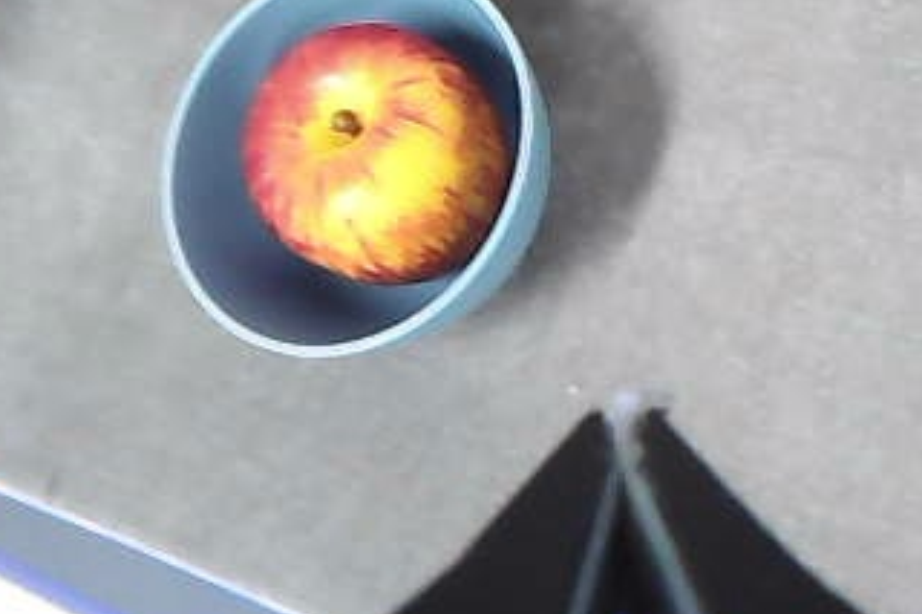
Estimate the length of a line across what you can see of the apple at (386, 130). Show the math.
Physical size ≈ 7.2 cm
Edges: (320, 264), (432, 40)
Apparent size = √((432 - 320)² + (264 - 40)²) = 250 px
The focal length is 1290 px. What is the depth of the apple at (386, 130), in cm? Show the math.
Depth = focal length · physical size / apparent size = 1290 · 7.2 / 250 = 37.2 cm
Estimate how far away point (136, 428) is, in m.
0.44
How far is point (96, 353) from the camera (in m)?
0.46
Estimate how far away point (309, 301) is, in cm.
39.7
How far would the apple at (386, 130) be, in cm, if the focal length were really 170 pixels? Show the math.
Depth = focal length · physical size / apparent size = 170 · 7.2 / 250 = 4.9 cm
